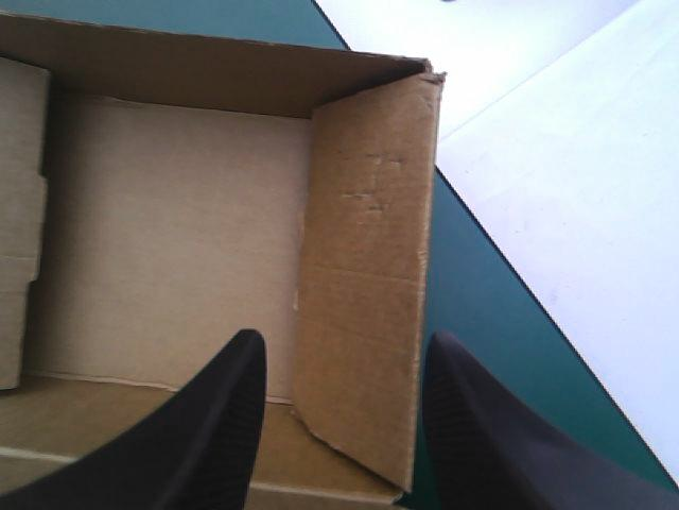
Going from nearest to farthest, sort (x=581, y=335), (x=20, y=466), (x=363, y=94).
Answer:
(x=20, y=466), (x=363, y=94), (x=581, y=335)

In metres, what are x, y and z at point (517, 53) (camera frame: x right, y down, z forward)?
(0.115, -0.114, 0.341)

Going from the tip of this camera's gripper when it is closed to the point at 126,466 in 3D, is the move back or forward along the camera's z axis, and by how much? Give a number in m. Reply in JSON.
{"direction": "back", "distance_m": 0.055}

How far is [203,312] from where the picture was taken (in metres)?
0.331

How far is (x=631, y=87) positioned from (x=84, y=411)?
37.1cm

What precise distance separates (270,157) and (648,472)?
29.5 cm

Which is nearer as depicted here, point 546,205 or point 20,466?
point 20,466

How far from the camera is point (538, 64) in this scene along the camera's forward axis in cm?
34.0

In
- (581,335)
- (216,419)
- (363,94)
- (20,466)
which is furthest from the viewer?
(581,335)

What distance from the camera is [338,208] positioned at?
0.276 metres

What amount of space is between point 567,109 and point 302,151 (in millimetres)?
170

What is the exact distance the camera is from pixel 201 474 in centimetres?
7.1

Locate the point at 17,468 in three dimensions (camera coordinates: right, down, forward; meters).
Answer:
(-0.132, 0.098, 0.217)

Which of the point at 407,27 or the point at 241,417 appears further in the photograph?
the point at 407,27

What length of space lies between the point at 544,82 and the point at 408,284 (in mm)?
193

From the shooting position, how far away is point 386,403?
0.230 meters

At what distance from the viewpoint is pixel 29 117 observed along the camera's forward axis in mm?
289

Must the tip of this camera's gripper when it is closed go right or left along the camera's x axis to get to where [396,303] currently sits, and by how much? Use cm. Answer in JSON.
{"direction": "right", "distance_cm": 2.4}

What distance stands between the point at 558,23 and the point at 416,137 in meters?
0.181

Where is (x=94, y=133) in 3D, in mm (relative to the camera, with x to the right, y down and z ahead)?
(-156, -62, 339)

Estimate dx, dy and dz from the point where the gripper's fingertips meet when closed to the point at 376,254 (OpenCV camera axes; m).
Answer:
(0.016, -0.021, 0.123)

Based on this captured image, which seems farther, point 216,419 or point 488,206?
point 488,206

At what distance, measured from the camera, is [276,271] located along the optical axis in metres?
0.329

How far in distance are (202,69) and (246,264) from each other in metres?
0.121

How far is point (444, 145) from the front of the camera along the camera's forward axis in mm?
337

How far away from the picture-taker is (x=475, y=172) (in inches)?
13.16

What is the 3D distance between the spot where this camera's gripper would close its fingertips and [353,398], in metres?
0.136
